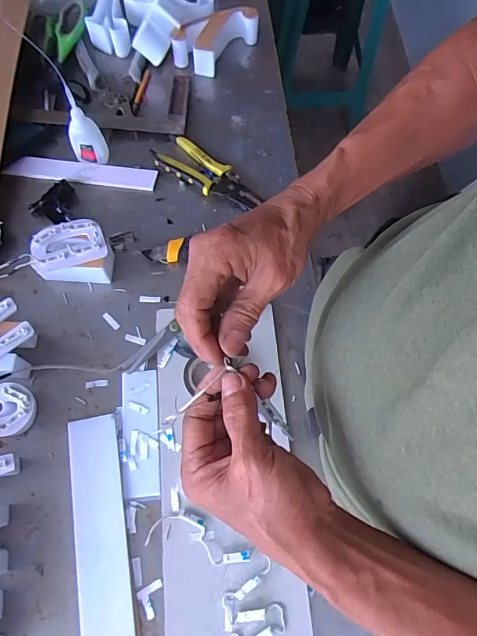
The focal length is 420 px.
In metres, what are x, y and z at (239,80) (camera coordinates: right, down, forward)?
(0.001, -0.367, 0.646)

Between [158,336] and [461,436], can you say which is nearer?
[461,436]

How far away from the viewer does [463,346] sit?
0.212 m

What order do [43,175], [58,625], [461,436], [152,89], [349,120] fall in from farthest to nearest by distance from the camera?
1. [349,120]
2. [152,89]
3. [43,175]
4. [58,625]
5. [461,436]

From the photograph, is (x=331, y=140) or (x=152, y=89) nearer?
(x=152, y=89)

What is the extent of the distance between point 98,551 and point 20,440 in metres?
0.144

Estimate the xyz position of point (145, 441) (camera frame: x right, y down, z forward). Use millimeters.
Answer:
(-101, 134, 452)

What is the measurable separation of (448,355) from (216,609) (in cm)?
34.2

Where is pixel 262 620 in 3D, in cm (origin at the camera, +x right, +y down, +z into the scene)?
(2.2, 28.4, 39.3)

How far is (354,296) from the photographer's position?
0.309 m

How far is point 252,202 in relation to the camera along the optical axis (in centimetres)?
55.0

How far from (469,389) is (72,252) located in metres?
0.418

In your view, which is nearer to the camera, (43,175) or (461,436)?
(461,436)

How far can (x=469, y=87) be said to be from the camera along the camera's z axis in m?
0.317

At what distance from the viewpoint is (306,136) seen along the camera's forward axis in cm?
149.8

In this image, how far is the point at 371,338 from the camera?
27.5 centimetres

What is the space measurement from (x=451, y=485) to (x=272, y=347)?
0.274 meters

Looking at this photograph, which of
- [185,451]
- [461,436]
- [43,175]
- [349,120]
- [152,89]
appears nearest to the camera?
[461,436]

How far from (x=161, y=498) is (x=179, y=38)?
2.033 feet

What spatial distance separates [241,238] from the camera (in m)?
0.275

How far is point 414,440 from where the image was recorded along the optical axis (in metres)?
0.245

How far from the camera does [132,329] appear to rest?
0.497 metres

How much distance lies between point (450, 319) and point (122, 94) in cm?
56.9
